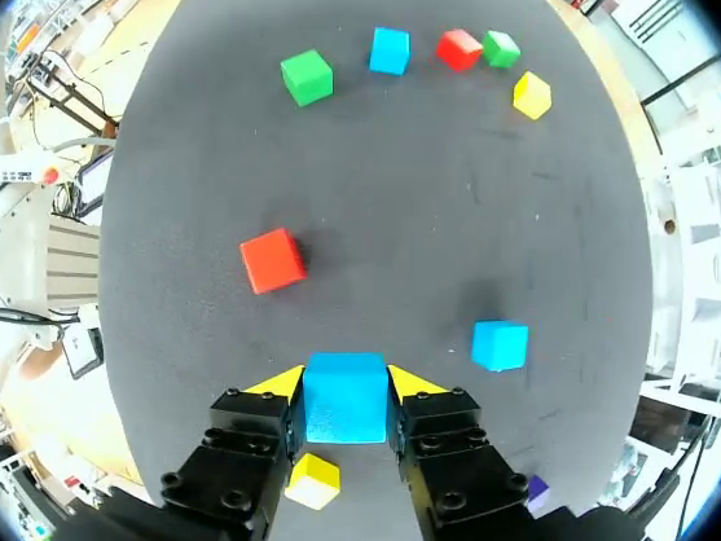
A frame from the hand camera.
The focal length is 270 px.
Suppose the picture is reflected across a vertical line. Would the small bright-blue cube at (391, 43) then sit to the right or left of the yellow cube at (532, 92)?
right
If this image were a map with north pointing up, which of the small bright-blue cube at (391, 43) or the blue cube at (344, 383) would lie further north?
the small bright-blue cube
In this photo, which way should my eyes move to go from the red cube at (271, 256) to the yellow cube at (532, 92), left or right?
right
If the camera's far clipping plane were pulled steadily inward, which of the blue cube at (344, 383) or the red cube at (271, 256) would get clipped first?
the red cube
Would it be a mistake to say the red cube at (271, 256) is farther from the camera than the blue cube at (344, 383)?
no
